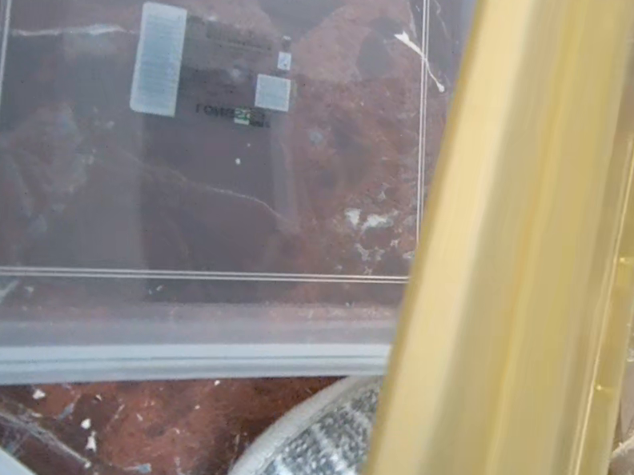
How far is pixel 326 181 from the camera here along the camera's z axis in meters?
0.202

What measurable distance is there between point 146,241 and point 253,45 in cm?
7.2

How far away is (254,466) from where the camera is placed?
17.1cm

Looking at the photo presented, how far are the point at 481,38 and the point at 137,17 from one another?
17.1 cm

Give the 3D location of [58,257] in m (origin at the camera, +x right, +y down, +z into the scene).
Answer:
(-0.075, 0.005, 0.198)

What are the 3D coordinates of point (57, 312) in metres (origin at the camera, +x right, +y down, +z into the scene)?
(-0.074, 0.021, 0.197)

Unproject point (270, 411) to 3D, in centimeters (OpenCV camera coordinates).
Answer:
(-1.3, 5.5, 19.7)

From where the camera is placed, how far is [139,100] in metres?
0.202

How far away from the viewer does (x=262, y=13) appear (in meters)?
0.205

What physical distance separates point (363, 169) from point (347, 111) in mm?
21

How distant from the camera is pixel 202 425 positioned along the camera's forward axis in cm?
19.6

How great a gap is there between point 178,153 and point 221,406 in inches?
3.15

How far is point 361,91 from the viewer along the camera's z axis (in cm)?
20.5

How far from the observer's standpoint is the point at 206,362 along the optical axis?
19.7 cm

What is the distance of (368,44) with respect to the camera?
0.675 ft

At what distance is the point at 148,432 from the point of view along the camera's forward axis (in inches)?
7.70
